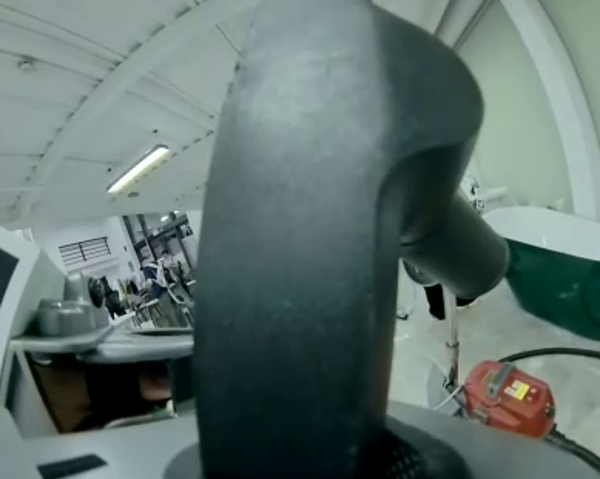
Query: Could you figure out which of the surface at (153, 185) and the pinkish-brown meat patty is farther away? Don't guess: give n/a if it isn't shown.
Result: n/a
